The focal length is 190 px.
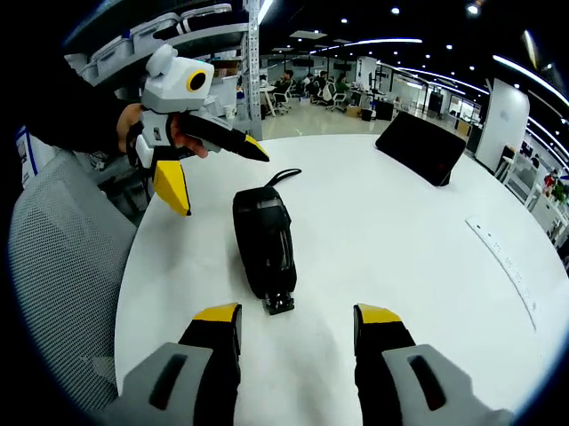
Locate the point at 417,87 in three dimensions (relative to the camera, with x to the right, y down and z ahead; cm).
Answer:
(384.0, -398.2, 374.5)

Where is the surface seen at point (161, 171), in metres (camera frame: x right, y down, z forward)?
(-0.100, -0.035, 0.117)

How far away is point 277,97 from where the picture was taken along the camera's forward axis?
3.81 m

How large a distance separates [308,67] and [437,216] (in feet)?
21.13

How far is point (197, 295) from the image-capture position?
17.1 cm

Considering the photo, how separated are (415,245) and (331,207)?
13.7 cm

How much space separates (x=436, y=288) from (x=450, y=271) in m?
0.04

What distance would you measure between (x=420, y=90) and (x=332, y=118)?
3394 mm

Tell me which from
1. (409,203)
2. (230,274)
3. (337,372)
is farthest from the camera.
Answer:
(409,203)

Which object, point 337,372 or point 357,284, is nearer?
point 337,372

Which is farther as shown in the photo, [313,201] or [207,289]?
[313,201]

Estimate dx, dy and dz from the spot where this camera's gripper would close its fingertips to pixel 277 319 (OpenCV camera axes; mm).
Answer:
(-17, 34, 32)

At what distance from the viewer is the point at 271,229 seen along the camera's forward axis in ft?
0.47

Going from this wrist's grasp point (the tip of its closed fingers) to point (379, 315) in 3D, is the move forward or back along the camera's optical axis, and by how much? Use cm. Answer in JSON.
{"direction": "back", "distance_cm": 4.0}

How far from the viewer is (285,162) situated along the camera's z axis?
39.2 cm

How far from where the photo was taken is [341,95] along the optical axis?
4.28 m

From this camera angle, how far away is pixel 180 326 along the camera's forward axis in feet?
0.47

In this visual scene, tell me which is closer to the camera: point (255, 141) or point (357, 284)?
point (357, 284)

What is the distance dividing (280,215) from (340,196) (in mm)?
177

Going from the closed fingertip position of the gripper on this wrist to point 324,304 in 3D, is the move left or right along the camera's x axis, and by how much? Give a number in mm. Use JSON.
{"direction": "right", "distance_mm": 28}

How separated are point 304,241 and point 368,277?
88 millimetres

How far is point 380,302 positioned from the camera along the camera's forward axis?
0.540ft

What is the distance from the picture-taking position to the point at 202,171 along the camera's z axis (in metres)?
0.38

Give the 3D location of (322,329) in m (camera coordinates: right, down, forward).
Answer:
(0.028, 0.102, 0.149)

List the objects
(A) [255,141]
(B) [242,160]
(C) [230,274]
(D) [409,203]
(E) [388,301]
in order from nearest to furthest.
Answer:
(E) [388,301] < (C) [230,274] < (A) [255,141] < (D) [409,203] < (B) [242,160]

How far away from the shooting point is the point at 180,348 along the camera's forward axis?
5.4cm

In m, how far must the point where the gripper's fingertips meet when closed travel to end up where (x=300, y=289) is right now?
0.06
